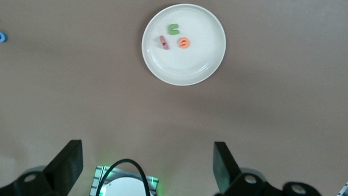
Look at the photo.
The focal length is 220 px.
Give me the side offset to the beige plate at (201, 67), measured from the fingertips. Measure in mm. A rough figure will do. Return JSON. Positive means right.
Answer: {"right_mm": 106}
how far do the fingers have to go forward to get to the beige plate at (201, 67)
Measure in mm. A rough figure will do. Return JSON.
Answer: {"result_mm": 403}
